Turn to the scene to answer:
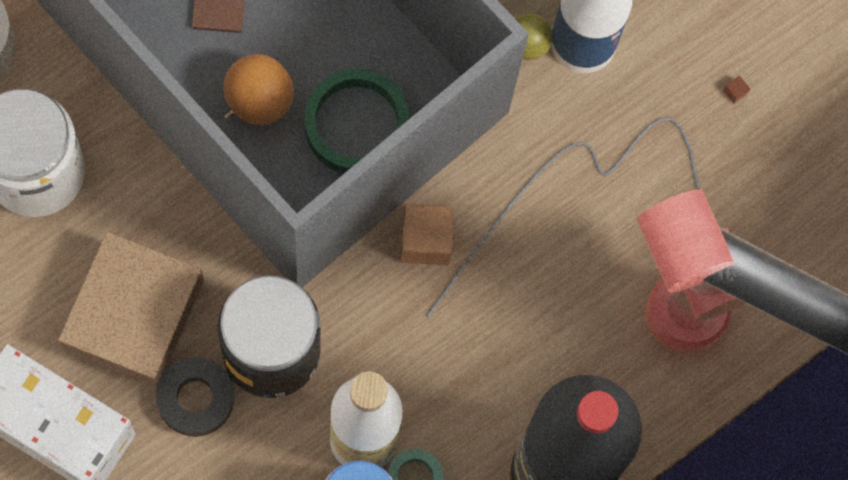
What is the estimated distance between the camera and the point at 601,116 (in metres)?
2.228

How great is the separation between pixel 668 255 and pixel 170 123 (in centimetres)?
50.8

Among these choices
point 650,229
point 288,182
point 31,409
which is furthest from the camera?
point 288,182

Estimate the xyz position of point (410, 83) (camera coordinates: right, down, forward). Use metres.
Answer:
(-0.013, -0.146, 2.225)

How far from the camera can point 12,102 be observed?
2.081 meters

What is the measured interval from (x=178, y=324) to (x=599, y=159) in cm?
42.1

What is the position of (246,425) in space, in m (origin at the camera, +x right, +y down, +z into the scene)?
(-0.159, 0.166, 2.140)

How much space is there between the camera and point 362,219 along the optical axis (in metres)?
2.125

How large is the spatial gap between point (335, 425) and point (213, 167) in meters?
0.255

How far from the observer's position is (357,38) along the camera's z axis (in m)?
2.234

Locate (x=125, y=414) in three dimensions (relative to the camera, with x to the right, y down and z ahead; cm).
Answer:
(-26.7, 15.6, 213.8)

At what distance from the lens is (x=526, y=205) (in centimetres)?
220.3

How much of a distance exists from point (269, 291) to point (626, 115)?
403 millimetres

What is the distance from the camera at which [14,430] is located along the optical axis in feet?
6.749

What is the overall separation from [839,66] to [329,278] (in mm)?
522

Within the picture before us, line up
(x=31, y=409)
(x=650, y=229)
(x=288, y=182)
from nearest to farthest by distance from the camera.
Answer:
(x=650, y=229) → (x=31, y=409) → (x=288, y=182)

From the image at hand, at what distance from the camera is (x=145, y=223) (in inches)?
85.96

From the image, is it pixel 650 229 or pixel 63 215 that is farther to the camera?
pixel 63 215

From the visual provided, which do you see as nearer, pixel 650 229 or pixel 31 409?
pixel 650 229

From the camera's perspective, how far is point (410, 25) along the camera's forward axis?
7.348ft

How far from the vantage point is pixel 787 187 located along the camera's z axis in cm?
221.9

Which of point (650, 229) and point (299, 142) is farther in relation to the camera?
point (299, 142)

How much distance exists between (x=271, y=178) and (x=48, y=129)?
0.738 ft
